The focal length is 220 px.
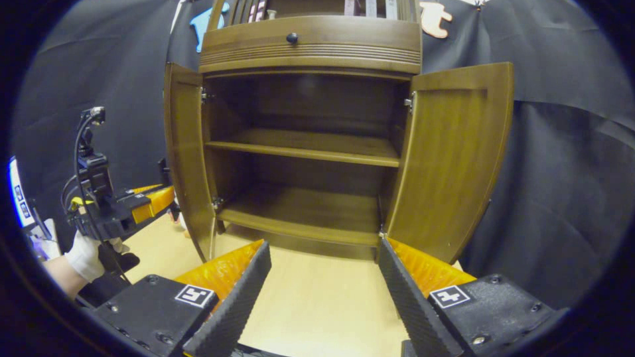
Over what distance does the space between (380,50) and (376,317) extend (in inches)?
28.45

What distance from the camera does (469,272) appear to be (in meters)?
0.921

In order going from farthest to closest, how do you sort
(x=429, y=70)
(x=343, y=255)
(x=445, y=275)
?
(x=429, y=70), (x=343, y=255), (x=445, y=275)

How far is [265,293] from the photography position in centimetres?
49.3

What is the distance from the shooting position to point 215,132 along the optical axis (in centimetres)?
59.2

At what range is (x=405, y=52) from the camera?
0.356 metres

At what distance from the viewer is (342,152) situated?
0.527 m

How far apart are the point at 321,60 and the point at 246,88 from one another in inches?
17.62

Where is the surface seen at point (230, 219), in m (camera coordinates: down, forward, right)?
(0.158, 0.657, -0.289)

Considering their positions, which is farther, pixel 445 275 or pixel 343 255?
pixel 343 255

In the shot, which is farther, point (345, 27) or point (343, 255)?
point (343, 255)

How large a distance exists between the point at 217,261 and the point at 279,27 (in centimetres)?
53.4

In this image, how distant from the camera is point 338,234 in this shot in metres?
0.629

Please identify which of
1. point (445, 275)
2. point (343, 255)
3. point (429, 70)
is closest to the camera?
point (445, 275)

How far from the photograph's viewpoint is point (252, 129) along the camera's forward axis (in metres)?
0.789

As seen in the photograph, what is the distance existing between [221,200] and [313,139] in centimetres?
39.2

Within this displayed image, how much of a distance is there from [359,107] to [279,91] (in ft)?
1.088

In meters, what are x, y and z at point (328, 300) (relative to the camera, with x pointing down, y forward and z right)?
(0.374, 0.482, 0.026)

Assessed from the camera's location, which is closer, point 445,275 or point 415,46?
point 445,275

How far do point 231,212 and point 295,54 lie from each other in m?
0.593

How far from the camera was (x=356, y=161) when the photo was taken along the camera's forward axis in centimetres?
48.3

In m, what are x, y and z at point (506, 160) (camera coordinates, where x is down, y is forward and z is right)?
(-0.070, 0.715, 0.904)

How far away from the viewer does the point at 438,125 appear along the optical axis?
0.298 metres
